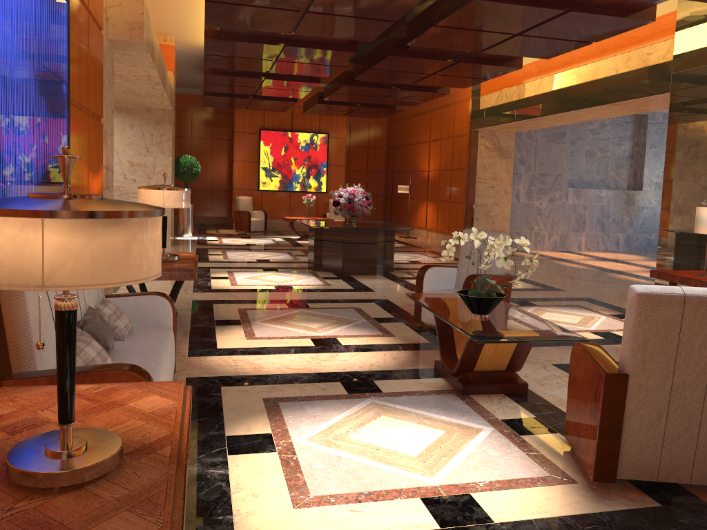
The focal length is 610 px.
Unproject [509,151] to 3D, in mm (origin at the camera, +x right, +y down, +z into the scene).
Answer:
(3568, -2042, 14019)

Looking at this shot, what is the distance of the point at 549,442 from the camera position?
332 cm

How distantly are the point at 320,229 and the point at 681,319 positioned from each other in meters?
7.22

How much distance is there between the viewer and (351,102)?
14761 millimetres

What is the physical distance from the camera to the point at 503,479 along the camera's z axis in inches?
113

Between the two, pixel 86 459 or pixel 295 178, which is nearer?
pixel 86 459

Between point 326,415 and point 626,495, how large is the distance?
162cm

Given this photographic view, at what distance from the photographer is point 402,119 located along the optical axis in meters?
19.1

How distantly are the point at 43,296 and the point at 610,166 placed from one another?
14870mm

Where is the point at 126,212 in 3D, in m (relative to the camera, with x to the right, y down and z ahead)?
(-0.51, -0.06, 1.37)

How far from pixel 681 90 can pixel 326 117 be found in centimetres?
1114

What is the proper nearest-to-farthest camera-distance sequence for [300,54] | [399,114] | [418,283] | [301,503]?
[301,503], [418,283], [300,54], [399,114]

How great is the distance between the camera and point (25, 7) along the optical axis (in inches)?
118

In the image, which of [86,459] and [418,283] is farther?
[418,283]

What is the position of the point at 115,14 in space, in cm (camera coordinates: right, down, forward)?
(-239, -227, 616)

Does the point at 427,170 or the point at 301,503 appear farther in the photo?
the point at 427,170

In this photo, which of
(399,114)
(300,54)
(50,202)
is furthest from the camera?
(399,114)

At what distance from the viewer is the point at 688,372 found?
2666 mm

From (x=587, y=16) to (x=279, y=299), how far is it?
465 centimetres

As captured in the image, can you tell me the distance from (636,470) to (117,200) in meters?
2.54

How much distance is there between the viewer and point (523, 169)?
1430cm

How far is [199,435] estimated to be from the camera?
3.24 meters

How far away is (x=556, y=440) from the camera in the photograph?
11.0 ft
